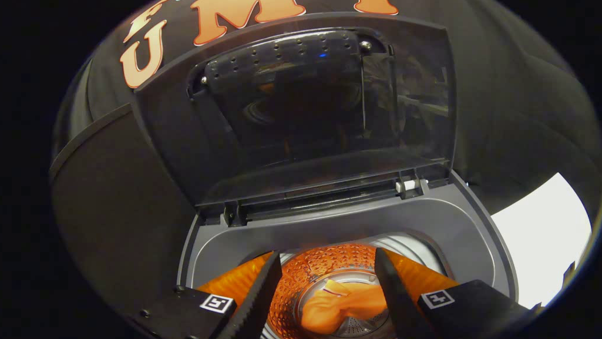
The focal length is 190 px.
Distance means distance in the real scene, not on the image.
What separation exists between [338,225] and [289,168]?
10.2 cm

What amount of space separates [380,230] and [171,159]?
0.320 metres

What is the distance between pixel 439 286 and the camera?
6.2 centimetres

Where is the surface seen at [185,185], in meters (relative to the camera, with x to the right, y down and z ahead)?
(-0.178, 0.026, 0.249)

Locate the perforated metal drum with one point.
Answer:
[298,289]

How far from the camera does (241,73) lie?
0.169m

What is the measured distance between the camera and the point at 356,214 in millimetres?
214

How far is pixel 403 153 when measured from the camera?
0.689 feet

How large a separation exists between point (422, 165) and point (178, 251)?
0.371 m

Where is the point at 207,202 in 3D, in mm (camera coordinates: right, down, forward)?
(-142, 54, 256)

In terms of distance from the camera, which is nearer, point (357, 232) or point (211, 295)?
point (211, 295)

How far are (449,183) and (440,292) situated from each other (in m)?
0.219

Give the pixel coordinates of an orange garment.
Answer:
(339,307)

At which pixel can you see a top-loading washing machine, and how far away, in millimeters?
[451, 219], 172 millimeters

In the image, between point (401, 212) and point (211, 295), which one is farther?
point (401, 212)

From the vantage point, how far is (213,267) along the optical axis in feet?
0.677

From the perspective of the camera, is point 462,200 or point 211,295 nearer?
point 211,295

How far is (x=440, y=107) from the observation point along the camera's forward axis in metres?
0.177

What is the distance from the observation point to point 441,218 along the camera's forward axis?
18.5cm

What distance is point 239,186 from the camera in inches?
9.58
